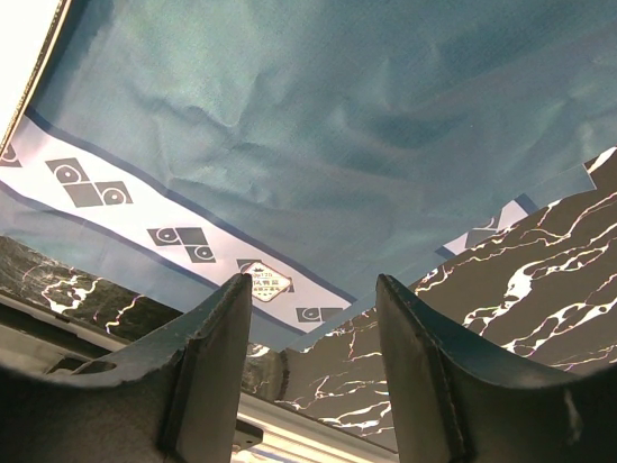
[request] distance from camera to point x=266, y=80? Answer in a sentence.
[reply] Along the camera's viewing axis, point x=266, y=80 is 17.8cm out.
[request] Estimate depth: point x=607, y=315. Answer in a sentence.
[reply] The range from the camera to point x=607, y=315 is 28.1cm.
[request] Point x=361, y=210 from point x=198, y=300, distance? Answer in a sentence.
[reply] Measured in 3D, the distance from point x=361, y=210 to point x=198, y=300 is 12.9cm.
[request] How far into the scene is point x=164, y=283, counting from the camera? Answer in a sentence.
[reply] Point x=164, y=283 has a depth from the camera of 27.6cm.
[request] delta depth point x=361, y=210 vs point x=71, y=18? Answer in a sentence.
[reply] Measured from the camera, point x=361, y=210 sits behind point x=71, y=18 by 6.6cm.
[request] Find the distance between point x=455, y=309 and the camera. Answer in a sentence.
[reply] The estimated depth of point x=455, y=309 from the camera is 28.4cm.
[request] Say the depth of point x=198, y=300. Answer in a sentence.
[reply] Point x=198, y=300 appears at a camera distance of 28.7cm.
